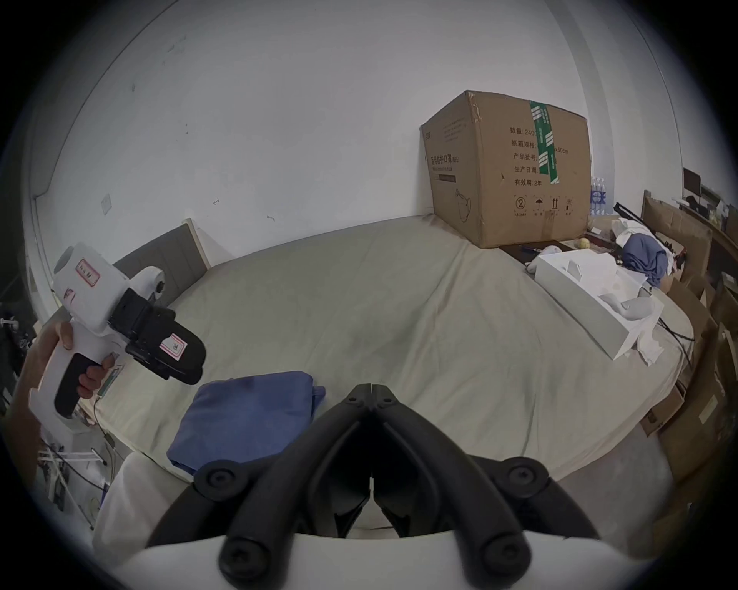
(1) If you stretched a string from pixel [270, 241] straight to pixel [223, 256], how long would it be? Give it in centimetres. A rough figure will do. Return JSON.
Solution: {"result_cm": 39}
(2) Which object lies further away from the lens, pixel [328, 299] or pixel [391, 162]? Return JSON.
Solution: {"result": "pixel [391, 162]"}
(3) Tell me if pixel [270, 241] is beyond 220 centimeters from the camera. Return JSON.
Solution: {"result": false}
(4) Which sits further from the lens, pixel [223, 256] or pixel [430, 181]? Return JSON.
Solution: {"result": "pixel [223, 256]"}
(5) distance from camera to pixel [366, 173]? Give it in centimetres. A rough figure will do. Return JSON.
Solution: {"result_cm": 105}
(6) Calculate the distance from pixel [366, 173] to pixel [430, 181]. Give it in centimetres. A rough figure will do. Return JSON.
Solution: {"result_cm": 35}
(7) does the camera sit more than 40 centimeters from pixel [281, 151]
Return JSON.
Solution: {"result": true}
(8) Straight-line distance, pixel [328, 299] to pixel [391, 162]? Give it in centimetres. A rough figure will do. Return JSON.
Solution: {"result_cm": 89}
